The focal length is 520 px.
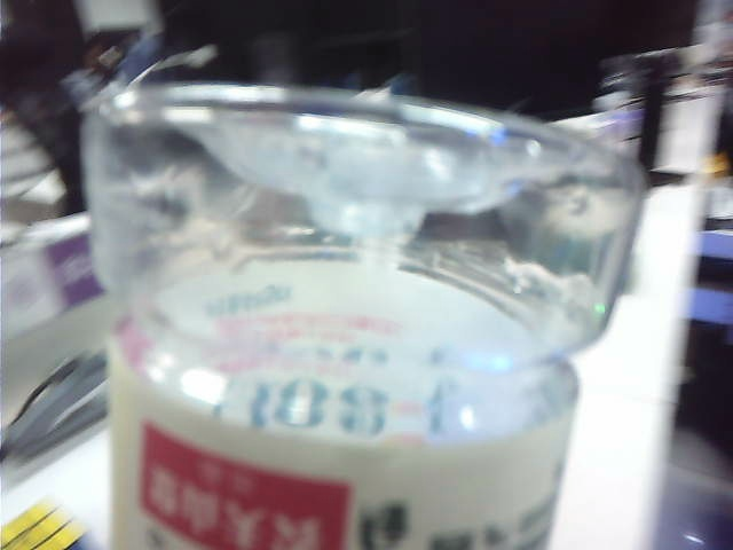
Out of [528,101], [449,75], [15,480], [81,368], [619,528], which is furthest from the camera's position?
[528,101]

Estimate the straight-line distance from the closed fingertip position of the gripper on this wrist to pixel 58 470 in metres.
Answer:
0.493

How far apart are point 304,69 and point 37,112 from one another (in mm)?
1349

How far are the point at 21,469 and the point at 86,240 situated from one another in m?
0.244

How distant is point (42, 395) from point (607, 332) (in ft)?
2.019

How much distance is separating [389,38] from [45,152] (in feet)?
4.275

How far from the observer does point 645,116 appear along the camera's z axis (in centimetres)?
111.3

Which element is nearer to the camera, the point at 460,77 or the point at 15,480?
the point at 15,480

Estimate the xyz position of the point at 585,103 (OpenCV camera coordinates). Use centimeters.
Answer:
(52.1, -42.9, 129.9)

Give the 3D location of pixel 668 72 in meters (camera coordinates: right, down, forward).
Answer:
(0.607, -0.423, 1.085)

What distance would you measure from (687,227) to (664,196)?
17.4cm

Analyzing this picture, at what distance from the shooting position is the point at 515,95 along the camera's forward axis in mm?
1162

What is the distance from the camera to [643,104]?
110.8 centimetres

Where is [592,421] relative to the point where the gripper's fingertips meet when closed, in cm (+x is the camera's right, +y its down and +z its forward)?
(21.1, 9.8, 39.3)

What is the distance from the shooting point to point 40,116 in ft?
5.893

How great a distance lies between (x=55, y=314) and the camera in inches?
22.64

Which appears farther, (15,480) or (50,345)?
(50,345)

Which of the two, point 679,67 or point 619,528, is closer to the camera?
point 619,528

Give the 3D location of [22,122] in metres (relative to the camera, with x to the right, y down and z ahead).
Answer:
(-1.182, -0.515, 1.739)

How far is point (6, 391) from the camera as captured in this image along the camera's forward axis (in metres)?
0.549

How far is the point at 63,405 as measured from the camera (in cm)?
51.0

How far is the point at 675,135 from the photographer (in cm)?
149.9

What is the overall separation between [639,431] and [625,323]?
19.5 centimetres

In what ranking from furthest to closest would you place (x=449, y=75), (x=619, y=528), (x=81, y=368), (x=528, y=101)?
(x=528, y=101)
(x=449, y=75)
(x=81, y=368)
(x=619, y=528)

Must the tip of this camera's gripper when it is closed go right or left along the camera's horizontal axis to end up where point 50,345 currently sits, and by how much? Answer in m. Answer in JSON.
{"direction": "left", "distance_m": 0.351}

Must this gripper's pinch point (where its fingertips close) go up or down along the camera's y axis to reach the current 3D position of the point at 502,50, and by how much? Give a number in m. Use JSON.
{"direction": "up", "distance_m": 0.514}

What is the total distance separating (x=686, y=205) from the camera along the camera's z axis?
0.989 metres
